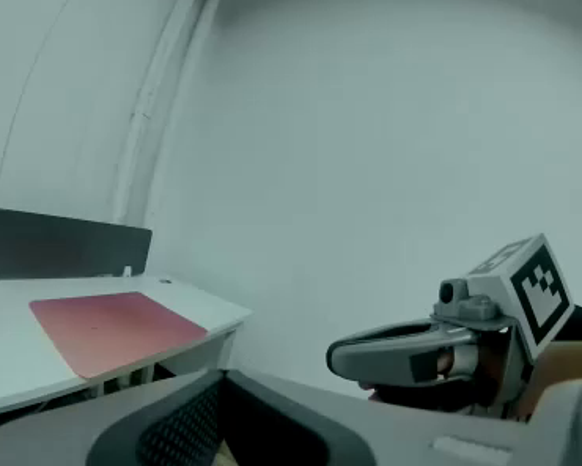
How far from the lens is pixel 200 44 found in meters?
1.19

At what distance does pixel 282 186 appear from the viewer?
3.791 feet

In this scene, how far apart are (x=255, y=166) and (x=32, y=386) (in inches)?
47.32

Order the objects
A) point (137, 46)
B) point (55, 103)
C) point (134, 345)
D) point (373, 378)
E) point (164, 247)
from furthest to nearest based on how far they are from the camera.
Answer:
point (164, 247), point (137, 46), point (55, 103), point (134, 345), point (373, 378)

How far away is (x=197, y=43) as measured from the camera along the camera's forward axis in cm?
117.4

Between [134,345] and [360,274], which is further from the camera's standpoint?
[360,274]

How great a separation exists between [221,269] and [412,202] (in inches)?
37.18

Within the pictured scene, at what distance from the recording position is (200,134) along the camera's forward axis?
1.31 meters

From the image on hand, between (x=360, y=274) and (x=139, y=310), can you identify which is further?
(x=360, y=274)

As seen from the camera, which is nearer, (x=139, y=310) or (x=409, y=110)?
(x=139, y=310)

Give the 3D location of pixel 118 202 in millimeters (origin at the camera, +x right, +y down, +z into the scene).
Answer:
(-750, -158, 871)

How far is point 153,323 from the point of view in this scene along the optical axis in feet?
1.98

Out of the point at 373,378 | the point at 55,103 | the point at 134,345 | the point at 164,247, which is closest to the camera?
the point at 373,378

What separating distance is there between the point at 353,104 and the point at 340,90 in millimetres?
104

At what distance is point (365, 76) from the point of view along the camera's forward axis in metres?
1.12

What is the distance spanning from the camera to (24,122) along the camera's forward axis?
1.553 feet

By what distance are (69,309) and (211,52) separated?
1.72m

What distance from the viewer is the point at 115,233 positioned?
84.0cm

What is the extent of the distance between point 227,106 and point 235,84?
0.511ft

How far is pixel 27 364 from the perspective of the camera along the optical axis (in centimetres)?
22.0

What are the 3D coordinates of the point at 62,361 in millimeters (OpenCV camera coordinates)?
(-439, 255, 283)

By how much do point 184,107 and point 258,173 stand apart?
1.962 ft

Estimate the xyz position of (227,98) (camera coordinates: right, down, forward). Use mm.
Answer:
(-336, -809, 1298)
